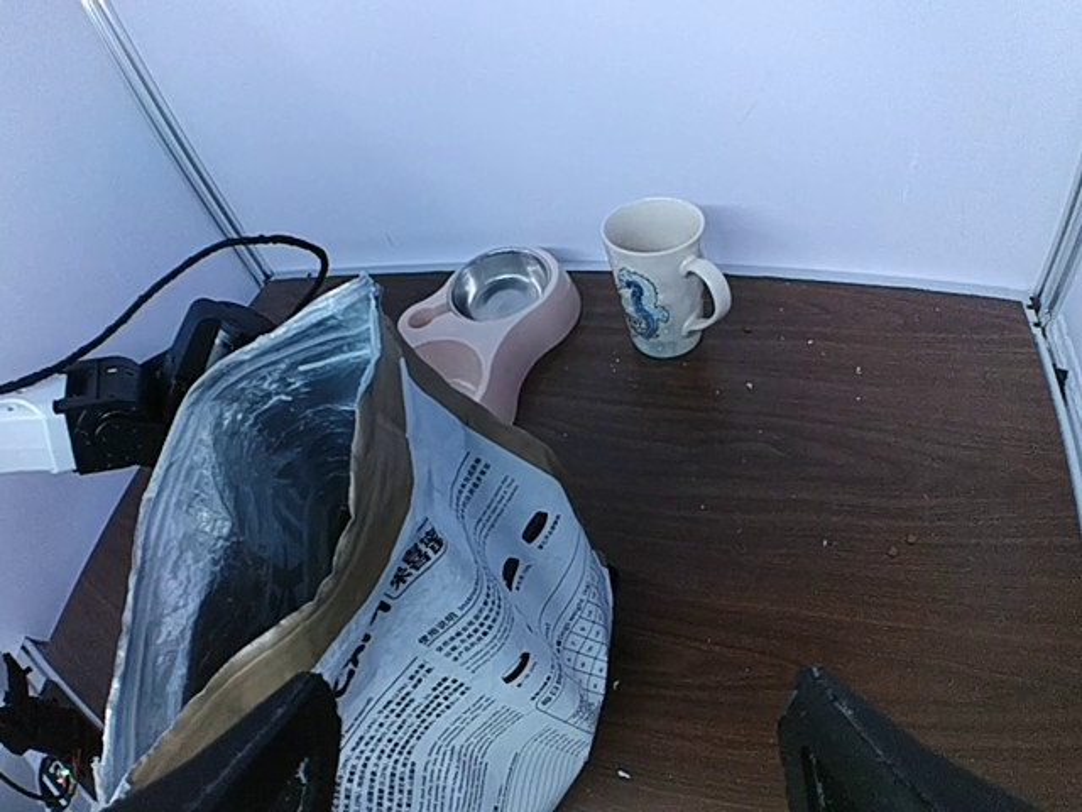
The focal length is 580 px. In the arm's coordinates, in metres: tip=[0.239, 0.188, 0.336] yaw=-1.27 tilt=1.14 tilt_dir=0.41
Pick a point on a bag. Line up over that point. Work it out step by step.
Bag: pixel (448, 601)
Going straight down, the gripper lands at: (670, 783)
Error right in the image ≈ -0.064 m
Error up in the image ≈ 0.061 m
Image right, in the arm's axes = (cos(yaw), sin(yaw)) = (cos(-1.27), sin(-1.27)) = (0.296, -0.955)
Image up, in the arm's axes = (-sin(yaw), cos(yaw)) = (0.955, 0.296)
Move = error right × image right + error up × image up = -0.064 × (0.296, -0.955) + 0.061 × (0.955, 0.296) = (0.039, 0.079) m
Target = tip + move = (0.239, 0.188) + (0.039, 0.079) = (0.278, 0.267) m
Distance to move = √(0.039² + 0.079²) = 0.088 m
Lined up before the move (within 0.02 m)? 0.088 ≥ 0.02, so no
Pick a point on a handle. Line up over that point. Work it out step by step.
Handle: pixel (704, 269)
Going straight down, the gripper lands at: (670, 783)
Error right in the image ≈ 0.083 m
Error up in the image ≈ 0.365 m
Image right, in the arm's axes = (cos(yaw), sin(yaw)) = (cos(-1.27), sin(-1.27)) = (0.296, -0.955)
Image up, in the arm's axes = (-sin(yaw), cos(yaw)) = (0.955, 0.296)
Move = error right × image right + error up × image up = 0.083 × (0.296, -0.955) + 0.365 × (0.955, 0.296) = (0.373, 0.029) m
Target = tip + move = (0.239, 0.188) + (0.373, 0.029) = (0.612, 0.217) m
Distance to move = √(0.373² + 0.029²) = 0.374 m
Lined up before the move (within 0.02 m)? 0.374 ≥ 0.02, so no
